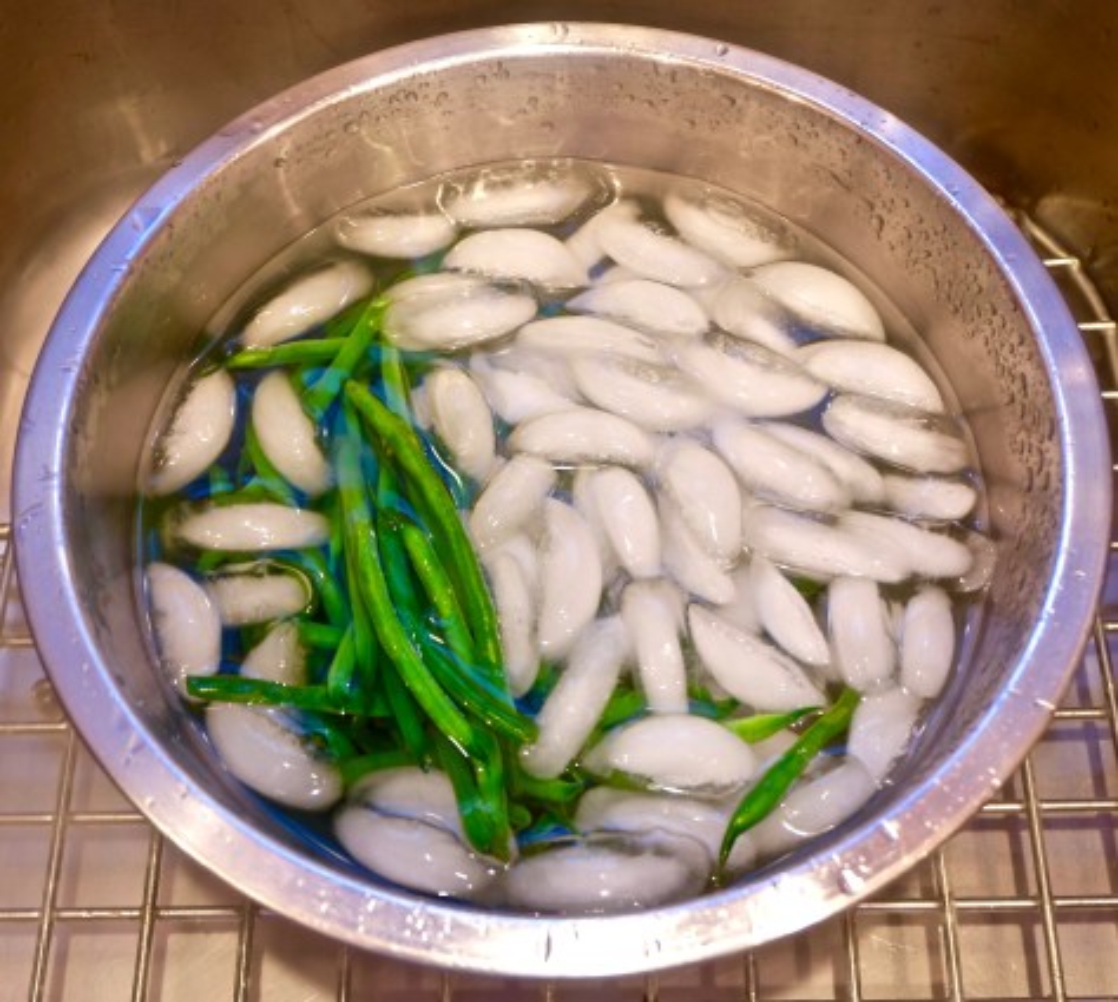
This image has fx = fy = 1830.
Checking the green bean @ (383, 600) against the spot at pixel (793, 222), the one with less depth is the green bean @ (383, 600).
The real-world distance between the spot at pixel (793, 222) and the green bean @ (383, 600) is approximately 17.0 centimetres.
Comparing the spot at pixel (239, 227) with the spot at pixel (913, 50), the nearer to the camera is the spot at pixel (239, 227).
From the viewpoint of this photo, the spot at pixel (765, 251) is 51.5 centimetres away.
